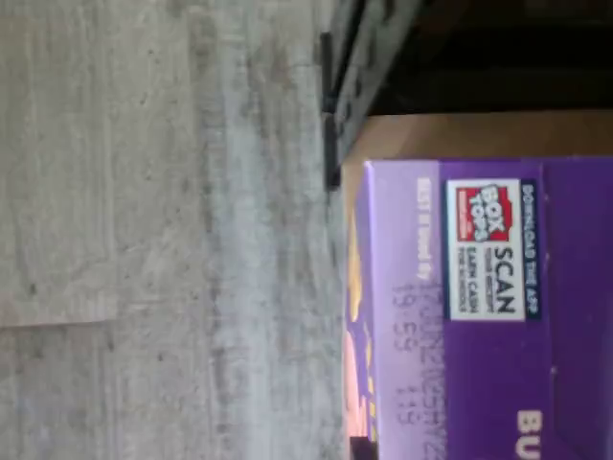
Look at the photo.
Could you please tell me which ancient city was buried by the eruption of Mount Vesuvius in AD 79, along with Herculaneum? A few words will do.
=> Pompeii, in Roman Italy
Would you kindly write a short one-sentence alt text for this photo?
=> A packaged grocery box with a Box Tops label sits beside a dark metal frame above a wood-look floor.
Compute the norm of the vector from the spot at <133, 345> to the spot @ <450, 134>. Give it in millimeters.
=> about 241 mm
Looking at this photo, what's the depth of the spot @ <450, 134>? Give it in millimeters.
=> about 326 mm
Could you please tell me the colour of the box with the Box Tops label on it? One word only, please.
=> Purple
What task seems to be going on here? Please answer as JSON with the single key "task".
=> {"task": "handling a boxed grocery product"}
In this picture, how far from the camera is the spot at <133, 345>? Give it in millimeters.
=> about 383 mm
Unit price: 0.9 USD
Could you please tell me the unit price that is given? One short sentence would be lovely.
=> The unit price is 0.9 USD.
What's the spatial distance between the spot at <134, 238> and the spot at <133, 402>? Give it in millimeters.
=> about 107 mm
